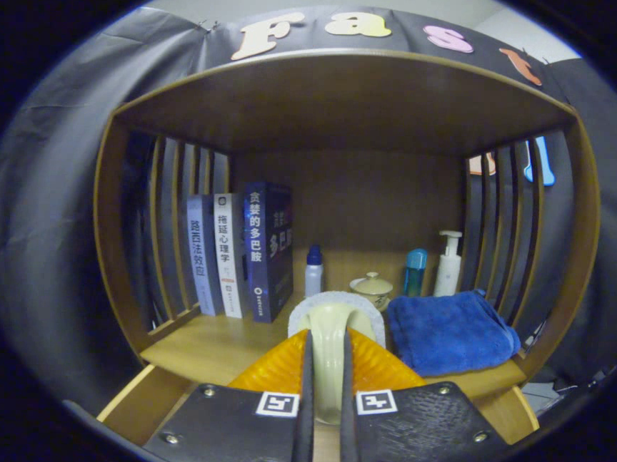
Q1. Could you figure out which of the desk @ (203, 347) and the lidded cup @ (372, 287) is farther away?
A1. The lidded cup

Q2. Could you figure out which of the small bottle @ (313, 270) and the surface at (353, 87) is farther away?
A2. The small bottle @ (313, 270)

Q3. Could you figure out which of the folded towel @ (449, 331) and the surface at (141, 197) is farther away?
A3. The surface at (141, 197)

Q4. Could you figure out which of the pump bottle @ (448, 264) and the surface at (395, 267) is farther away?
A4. The surface at (395, 267)

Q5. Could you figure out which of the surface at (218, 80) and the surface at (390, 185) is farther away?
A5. The surface at (390, 185)

